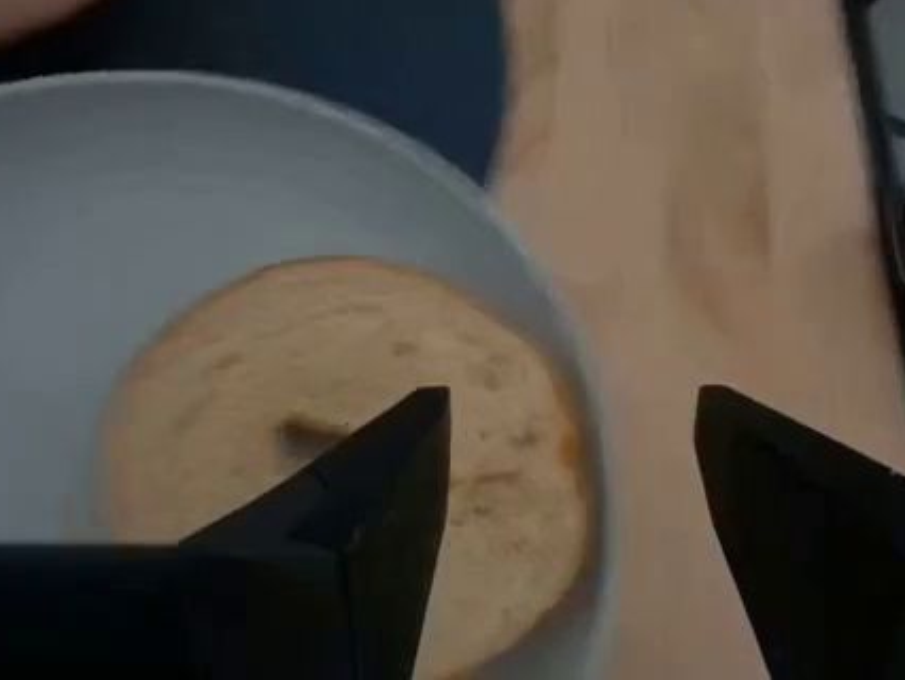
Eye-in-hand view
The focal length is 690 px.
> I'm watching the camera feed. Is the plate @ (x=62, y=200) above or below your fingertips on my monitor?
The plate @ (x=62, y=200) appears above the fingertips in the image.
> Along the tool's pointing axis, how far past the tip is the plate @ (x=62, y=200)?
Roughly 74 mm.
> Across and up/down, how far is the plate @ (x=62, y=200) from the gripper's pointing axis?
Move 127 mm to the left and 21 mm up.
